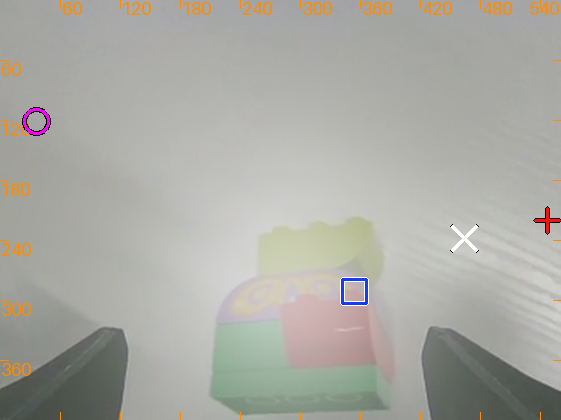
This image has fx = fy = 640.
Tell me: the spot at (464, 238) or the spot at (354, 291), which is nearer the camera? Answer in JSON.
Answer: {"value": "spot at (354, 291)"}
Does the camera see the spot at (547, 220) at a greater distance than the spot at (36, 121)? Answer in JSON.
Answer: {"value": false}
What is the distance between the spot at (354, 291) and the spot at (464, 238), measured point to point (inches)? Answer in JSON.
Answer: {"value_in": 2.7}
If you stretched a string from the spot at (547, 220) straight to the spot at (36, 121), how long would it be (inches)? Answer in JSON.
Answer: {"value_in": 10.0}
